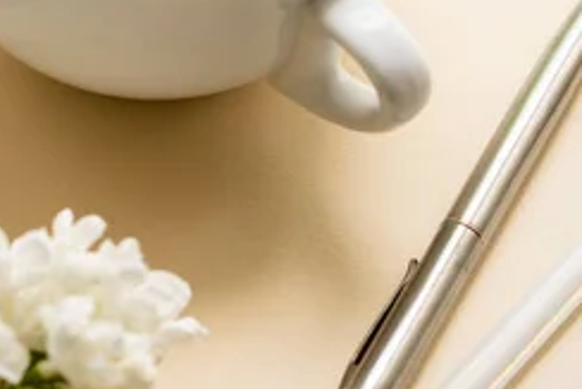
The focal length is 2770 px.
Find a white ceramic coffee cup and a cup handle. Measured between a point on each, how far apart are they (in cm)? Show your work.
White ceramic coffee cup: at (158, 5), depth ~ 47.9 cm
Cup handle: at (368, 51), depth ~ 48.0 cm
Offset in the image plane ~ 3.7 cm
Depth offset = 48.0 - 47.9 = 0.1 cm
Total distance = sqrt(offset in the image plane**2 + depth offset**2) = sqrt(3.7**2 + 0.1**2) = 3.7 cm
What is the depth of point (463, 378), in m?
0.50
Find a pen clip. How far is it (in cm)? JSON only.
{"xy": [373, 335], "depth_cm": 50.5}
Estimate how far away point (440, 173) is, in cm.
52.7
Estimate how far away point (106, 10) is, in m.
0.48
